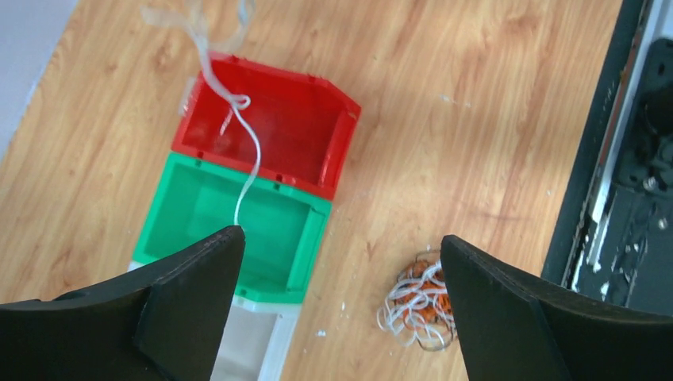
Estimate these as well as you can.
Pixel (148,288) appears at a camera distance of 8cm.
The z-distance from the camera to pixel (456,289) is 13cm.
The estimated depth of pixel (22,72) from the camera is 44cm.
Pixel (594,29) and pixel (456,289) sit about 49cm from each other.
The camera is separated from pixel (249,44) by 46cm.
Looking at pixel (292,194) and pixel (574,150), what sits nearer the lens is pixel (292,194).
